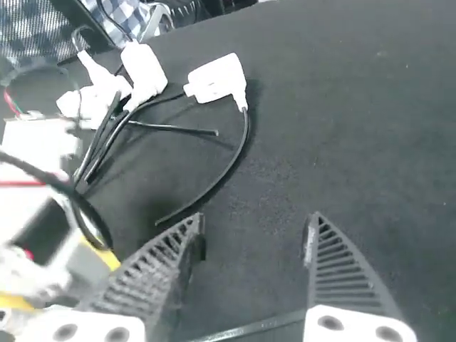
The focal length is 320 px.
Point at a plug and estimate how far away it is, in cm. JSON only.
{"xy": [217, 78], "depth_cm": 27.8}
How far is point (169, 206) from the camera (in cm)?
24.1
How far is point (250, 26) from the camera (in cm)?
34.8
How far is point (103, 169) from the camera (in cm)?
28.6
